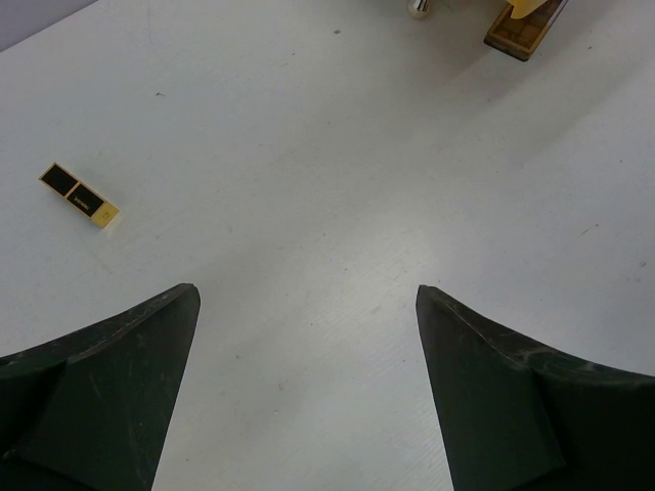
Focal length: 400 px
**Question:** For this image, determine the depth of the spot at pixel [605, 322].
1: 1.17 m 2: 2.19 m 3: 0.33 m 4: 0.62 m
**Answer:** 3

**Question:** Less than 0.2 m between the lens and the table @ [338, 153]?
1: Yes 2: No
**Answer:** 2

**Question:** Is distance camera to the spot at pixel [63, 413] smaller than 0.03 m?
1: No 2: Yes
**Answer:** 1

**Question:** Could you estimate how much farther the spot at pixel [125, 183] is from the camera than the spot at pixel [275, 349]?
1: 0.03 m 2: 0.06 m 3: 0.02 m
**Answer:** 2

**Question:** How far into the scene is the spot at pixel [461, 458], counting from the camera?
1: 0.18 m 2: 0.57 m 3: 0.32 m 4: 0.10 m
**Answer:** 4

